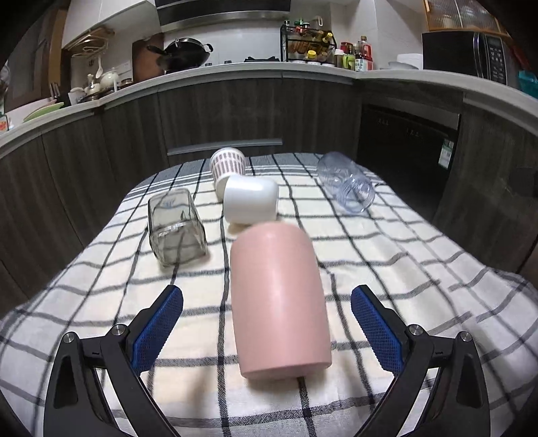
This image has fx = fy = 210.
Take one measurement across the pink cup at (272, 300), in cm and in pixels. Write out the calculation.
Actual size ≈ 6.2 cm
Opposite edges: (231, 306), (324, 294)
Apparent size = √((324 - 231)² + (306 - 294)²) = 94 px
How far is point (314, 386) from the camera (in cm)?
11.8
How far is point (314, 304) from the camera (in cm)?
11.7
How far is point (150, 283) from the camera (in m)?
0.20
